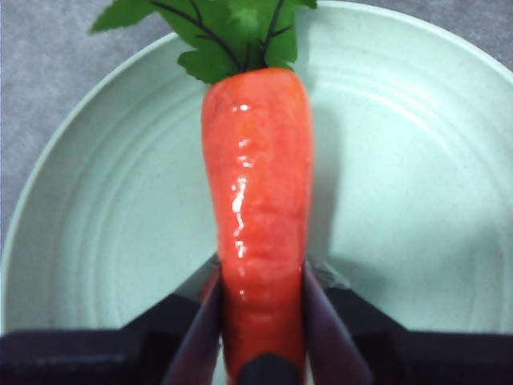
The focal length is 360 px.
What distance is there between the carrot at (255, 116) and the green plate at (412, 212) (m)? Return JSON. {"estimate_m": 0.070}
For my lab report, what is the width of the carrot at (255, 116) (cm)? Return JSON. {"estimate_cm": 2.9}
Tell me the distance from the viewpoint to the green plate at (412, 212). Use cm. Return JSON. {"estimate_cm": 13.5}
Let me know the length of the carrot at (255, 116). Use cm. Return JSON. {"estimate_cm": 8.5}
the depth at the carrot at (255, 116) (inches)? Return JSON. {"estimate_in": 4.3}
